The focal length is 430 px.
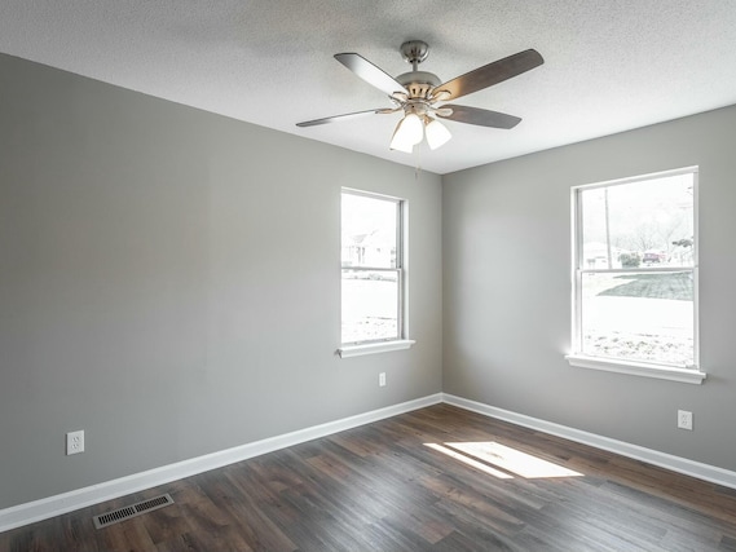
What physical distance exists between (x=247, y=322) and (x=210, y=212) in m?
0.85

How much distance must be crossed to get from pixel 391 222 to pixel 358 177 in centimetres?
64

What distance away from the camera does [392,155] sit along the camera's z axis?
4.06 meters

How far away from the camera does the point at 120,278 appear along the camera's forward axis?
8.68 feet

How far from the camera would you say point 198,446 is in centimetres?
296

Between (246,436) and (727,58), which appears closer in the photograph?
(727,58)

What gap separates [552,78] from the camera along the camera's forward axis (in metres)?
2.50

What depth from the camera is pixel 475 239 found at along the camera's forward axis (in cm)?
441

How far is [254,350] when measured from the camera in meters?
3.25

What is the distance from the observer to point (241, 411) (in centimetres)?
318

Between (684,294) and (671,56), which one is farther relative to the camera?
(684,294)

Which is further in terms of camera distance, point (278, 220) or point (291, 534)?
point (278, 220)

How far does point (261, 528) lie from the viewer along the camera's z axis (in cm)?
232

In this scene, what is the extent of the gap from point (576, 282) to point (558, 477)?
1608mm

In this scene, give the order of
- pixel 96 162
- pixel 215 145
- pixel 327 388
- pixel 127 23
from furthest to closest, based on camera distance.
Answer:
pixel 327 388 > pixel 215 145 > pixel 96 162 > pixel 127 23

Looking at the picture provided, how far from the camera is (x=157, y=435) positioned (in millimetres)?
2780

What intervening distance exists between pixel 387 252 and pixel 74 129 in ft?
8.92

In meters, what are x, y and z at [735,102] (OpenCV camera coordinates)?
(2.39, -1.13, 2.82)

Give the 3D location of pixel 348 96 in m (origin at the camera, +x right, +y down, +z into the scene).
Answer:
(-0.12, -1.14, 2.73)

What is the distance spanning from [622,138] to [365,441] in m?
3.16

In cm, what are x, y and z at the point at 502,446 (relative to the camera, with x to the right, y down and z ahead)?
(107, 136, 344)

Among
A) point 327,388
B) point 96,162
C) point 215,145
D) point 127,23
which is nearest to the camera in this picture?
point 127,23

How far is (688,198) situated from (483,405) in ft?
8.14
